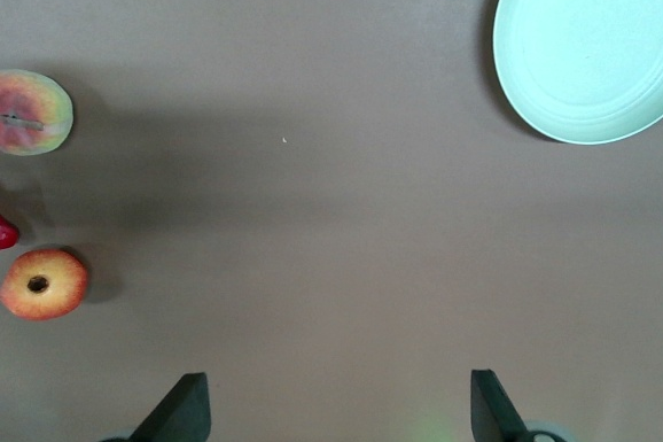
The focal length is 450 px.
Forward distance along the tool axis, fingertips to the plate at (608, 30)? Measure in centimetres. 30.3 cm.
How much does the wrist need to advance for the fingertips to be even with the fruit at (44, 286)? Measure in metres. 0.295 m.
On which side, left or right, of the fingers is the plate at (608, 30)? Right.
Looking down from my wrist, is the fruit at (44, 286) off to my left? Yes.
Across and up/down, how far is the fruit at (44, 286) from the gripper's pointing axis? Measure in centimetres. Left: 32.7 cm; down: 4.7 cm.
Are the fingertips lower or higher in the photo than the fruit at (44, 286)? Lower.
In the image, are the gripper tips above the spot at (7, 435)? Yes.
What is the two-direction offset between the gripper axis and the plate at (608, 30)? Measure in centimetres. Right: 25.4 cm; up: 21.3 cm.
